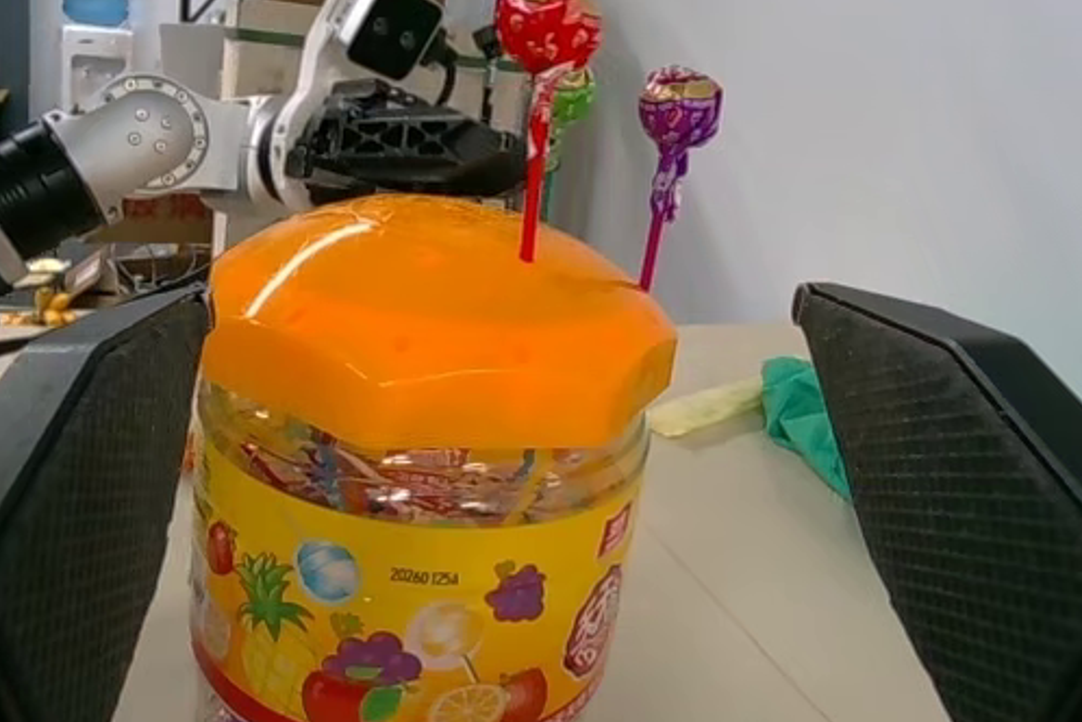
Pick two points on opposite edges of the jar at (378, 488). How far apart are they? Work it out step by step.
Real size: about 13.5 cm
Edges: (194, 486), (637, 493)
Apparent size = sqrt((637 - 194)^2 + (493 - 486)^2) = 443 px
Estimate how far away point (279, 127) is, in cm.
40.6
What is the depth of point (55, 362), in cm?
7.4
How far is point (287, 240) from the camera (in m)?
0.266
